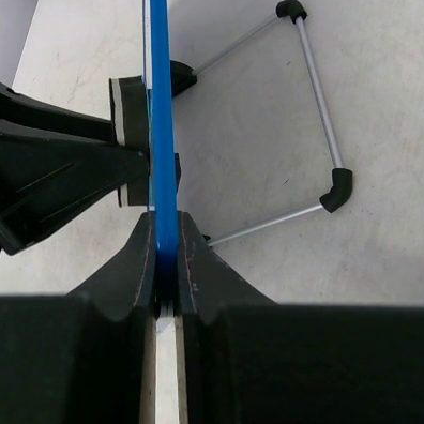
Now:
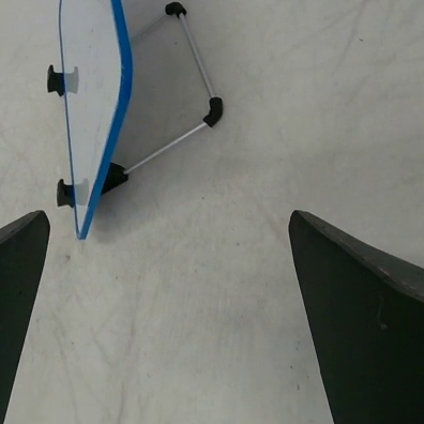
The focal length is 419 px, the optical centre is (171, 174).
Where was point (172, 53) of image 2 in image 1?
[283, 78]
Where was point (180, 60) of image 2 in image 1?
[292, 92]
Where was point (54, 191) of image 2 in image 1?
[128, 235]
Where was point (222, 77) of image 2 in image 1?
[355, 133]
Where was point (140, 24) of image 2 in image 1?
[242, 27]
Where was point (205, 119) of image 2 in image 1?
[322, 199]
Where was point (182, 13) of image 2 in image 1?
[300, 17]
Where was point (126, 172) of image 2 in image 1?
[210, 243]
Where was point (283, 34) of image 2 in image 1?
out of view
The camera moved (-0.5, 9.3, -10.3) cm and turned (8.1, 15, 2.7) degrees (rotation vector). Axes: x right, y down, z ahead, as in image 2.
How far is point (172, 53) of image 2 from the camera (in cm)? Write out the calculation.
In image 1: (283, 78)
Lens distortion: small
Corrected for the turn = (283, 78) rotated by (-8.1, -15, -2.7) degrees = (166, 139)
Disparity in y = 139 − 53 = 86 px
Pixels from centre = 139 − 174 = -35 px
Depth = (focal length × move down − pixels from centre × move ahead) / disparity = (419 × 9.3 − (-35) × (-10.3)) / 86 = (3896.7 − 360.5) / 86 = 3536.2 / 86 = 41.1 cm
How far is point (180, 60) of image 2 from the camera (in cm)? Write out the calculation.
In image 1: (292, 92)
Lens distortion: small
Corrected for the turn = (292, 92) rotated by (-8.1, -15, -2.7) degrees = (176, 152)
Disparity in y = 152 − 60 = 92 px
Pixels from centre = 152 − 174 = -22 px
Depth = (focal length × move down − pixels from centre × move ahead) / disparity = (419 × 9.3 − (-22) × (-10.3)) / 92 = (3896.7 − 226.6) / 92 = 3670.1 / 92 = 39.9 cm
